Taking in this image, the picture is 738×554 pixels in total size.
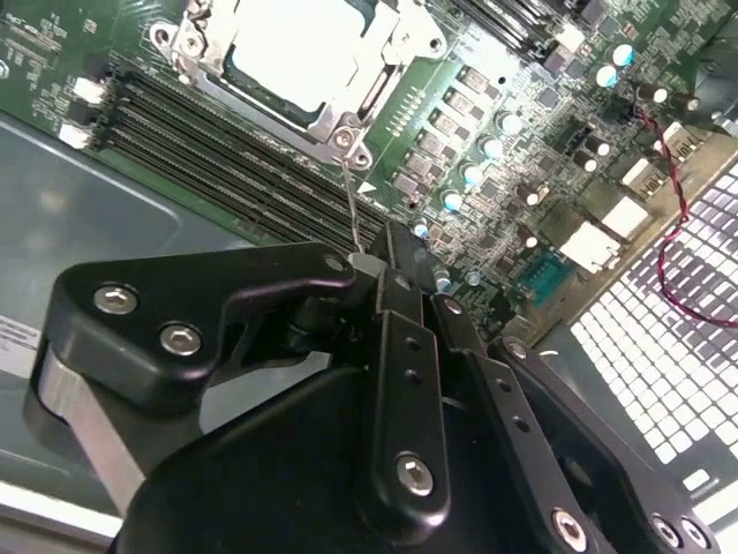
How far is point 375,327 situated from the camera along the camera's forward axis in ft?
0.33

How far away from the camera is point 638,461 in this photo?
92 mm

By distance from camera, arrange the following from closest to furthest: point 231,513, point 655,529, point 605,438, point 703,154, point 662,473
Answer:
point 231,513 < point 655,529 < point 605,438 < point 662,473 < point 703,154

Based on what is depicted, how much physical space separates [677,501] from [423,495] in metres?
0.06

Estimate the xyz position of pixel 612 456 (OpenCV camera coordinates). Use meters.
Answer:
(0.049, 0.036, 0.091)

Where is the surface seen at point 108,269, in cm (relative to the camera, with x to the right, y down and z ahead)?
(-4.3, -0.1, 7.6)

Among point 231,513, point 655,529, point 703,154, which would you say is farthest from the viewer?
point 703,154

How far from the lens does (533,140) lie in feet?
0.68

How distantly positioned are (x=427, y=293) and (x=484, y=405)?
0.05 meters

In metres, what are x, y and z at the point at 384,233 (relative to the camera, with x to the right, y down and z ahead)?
(0.006, -0.014, 0.153)

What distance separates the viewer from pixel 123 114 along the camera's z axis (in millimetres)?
193

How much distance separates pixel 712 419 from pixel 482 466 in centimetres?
10.9

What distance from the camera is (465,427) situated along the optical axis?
87 millimetres

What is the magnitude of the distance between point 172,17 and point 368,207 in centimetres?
11.2

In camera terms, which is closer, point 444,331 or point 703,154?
point 444,331

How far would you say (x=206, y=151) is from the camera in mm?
203

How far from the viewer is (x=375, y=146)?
0.21 metres

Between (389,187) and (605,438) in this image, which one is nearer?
(605,438)

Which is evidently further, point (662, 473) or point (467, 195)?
point (467, 195)

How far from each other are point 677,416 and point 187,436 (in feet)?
0.51

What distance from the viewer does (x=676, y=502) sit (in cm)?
8.5

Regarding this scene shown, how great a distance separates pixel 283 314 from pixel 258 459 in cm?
4.6

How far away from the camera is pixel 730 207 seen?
6.64 inches
